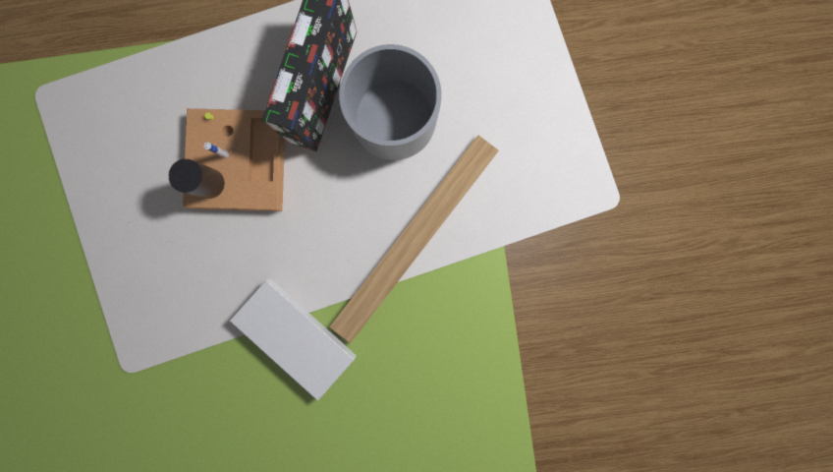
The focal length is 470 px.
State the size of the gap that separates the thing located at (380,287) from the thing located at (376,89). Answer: 40 millimetres.
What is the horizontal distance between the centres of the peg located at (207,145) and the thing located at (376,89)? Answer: 194 millimetres.
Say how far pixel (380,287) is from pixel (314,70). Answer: 239 millimetres.
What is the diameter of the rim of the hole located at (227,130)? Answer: 13 millimetres.
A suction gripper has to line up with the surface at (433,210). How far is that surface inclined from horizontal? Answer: 0 degrees.
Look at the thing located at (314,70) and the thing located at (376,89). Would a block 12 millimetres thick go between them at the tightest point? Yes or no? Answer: Yes.
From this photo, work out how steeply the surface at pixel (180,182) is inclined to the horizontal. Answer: 0 degrees.
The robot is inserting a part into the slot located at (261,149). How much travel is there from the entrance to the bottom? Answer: 10 millimetres.
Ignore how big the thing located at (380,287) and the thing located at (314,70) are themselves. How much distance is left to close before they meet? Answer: 137 millimetres.
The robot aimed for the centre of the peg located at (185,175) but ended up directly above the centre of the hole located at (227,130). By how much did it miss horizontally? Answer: 63 millimetres.
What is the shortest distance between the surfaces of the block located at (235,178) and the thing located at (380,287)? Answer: 126 millimetres.
